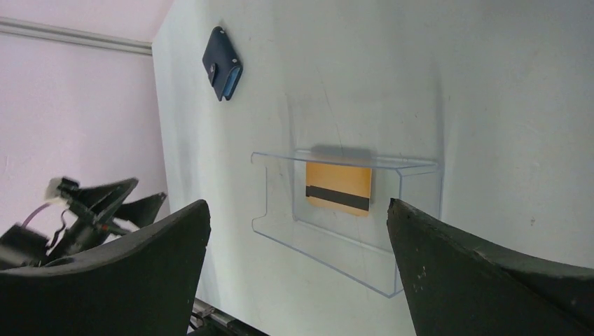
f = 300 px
sensor-to-surface at (97,52) distance: 831 mm
farther target (the surface at (493,138), the surface at (467,299)): the surface at (493,138)
3D distance between the surface at (467,299) and the surface at (454,153): 178 mm
camera proximity the surface at (56,66) vs the surface at (454,153): the surface at (454,153)
3D distance between the surface at (313,157) and the surface at (56,66): 807 mm
the surface at (493,138) ↔ the surface at (97,52) distance: 984 mm
